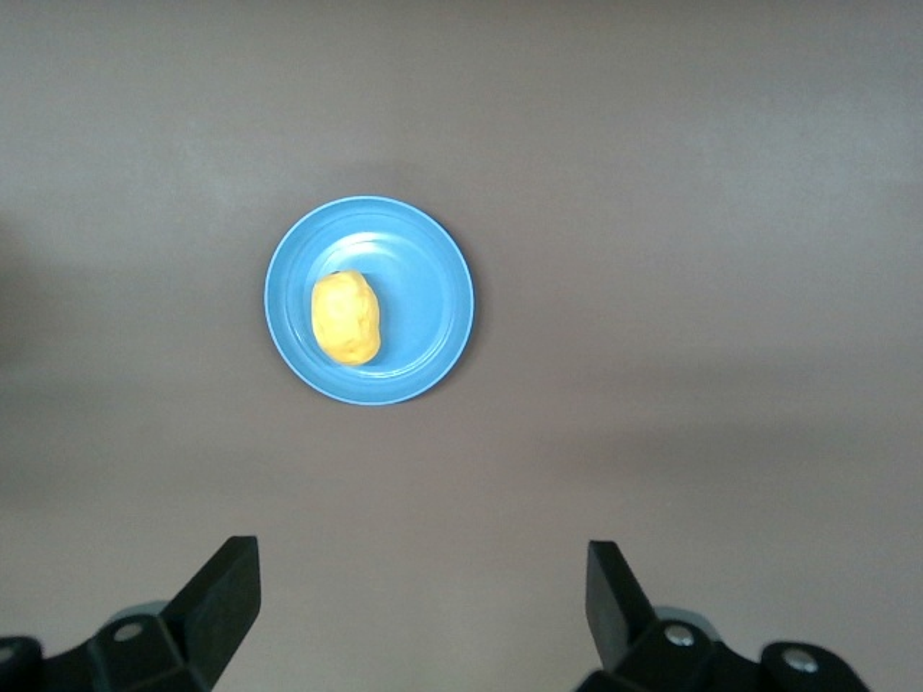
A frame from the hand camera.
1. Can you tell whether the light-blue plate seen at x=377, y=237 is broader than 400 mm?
no
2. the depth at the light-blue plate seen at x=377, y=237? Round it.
53 cm
